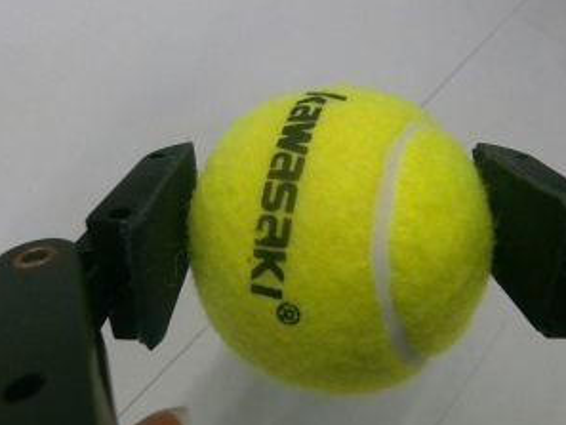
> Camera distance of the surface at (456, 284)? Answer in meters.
0.080 meters
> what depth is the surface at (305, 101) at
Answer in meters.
0.089 meters
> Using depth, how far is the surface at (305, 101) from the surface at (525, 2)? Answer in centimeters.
24.1 centimeters
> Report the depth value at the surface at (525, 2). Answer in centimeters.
24.8 centimeters
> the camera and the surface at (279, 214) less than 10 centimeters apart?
Yes
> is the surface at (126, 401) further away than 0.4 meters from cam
No
